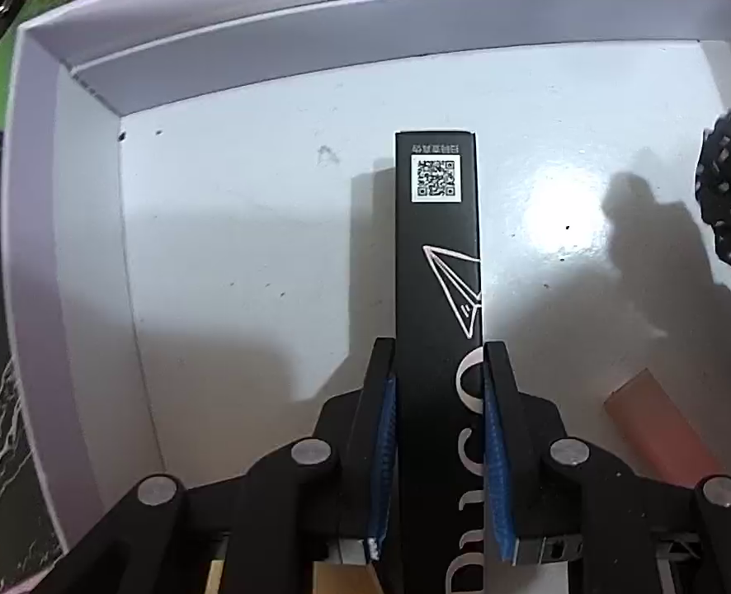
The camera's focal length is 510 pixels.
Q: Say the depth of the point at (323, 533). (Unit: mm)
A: Around 70 millimetres
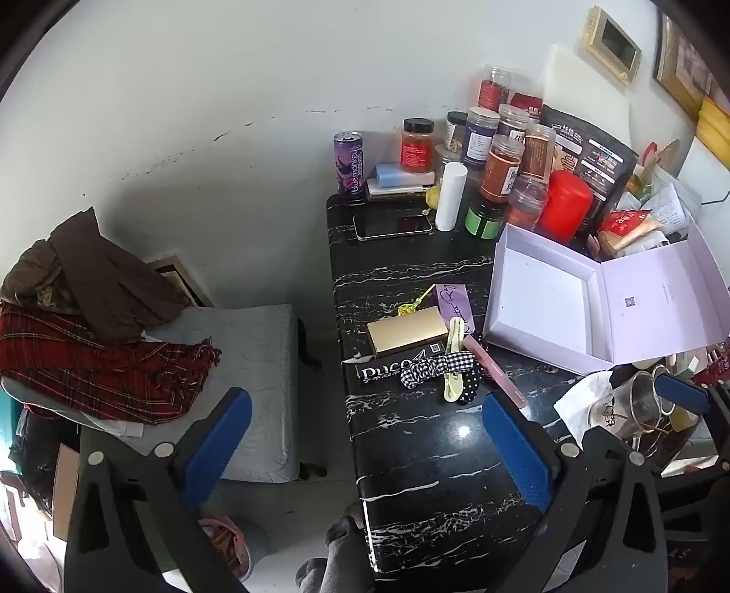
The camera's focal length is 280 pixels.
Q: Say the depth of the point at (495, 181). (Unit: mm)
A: Around 411 millimetres
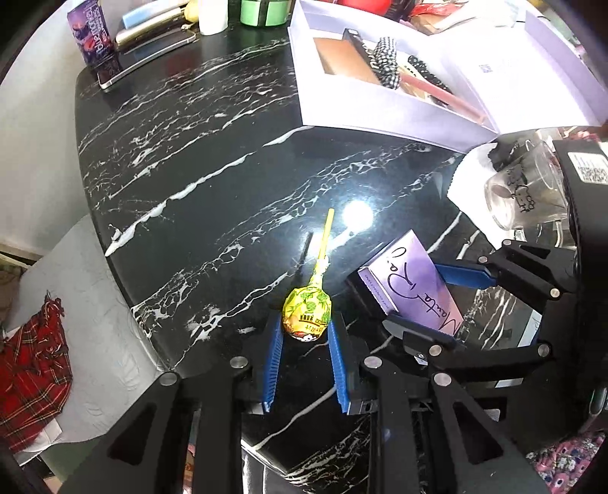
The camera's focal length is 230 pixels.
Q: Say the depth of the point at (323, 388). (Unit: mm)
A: Around 147 millimetres
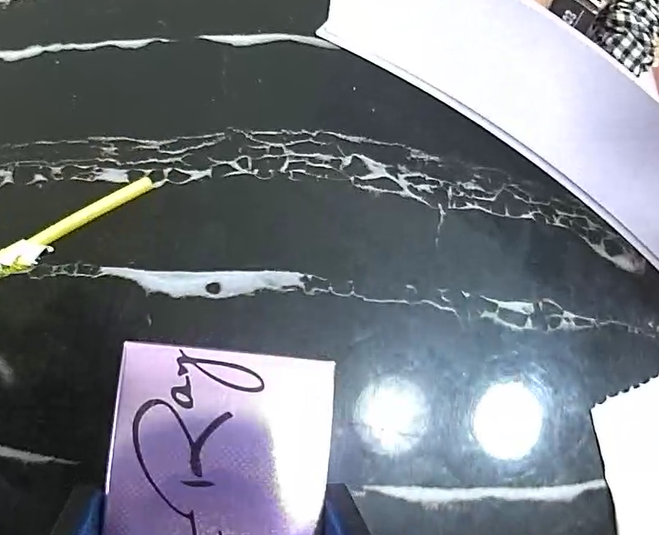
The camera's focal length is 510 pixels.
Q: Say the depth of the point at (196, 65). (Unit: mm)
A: Around 166 millimetres
